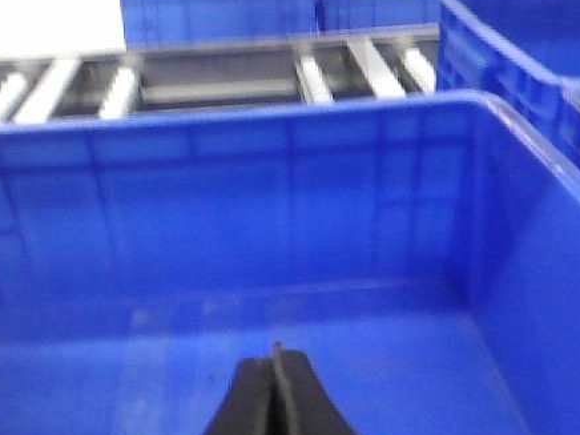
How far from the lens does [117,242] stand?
1.608ft

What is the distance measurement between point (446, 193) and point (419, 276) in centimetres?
7.7

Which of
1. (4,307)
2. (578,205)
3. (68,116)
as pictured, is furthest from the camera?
(68,116)

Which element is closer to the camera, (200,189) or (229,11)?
(200,189)

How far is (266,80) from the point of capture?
3.734 feet

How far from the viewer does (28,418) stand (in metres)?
0.429

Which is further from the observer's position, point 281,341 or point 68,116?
point 68,116

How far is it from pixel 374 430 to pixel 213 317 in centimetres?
15.5

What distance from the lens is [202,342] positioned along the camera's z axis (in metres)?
0.483

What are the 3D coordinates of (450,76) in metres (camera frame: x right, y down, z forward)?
(0.172, -0.152, 0.719)

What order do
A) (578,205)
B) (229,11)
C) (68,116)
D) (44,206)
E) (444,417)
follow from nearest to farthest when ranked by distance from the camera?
1. (578,205)
2. (444,417)
3. (44,206)
4. (68,116)
5. (229,11)

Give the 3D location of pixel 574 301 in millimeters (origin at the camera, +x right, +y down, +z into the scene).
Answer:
(146, 43, 346)

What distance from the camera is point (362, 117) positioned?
1.505 feet

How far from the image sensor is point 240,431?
0.280ft

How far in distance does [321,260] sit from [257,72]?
680 millimetres

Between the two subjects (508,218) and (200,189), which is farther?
(200,189)

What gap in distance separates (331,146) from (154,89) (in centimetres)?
72.0

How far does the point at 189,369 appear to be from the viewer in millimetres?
462

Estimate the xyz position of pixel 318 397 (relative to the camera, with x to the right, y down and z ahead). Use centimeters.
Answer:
(0.4, 2.6, 9.6)

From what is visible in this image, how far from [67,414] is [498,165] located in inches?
12.96

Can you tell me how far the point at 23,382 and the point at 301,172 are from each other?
0.808ft

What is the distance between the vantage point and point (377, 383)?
0.447m

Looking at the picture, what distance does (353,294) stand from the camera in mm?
525
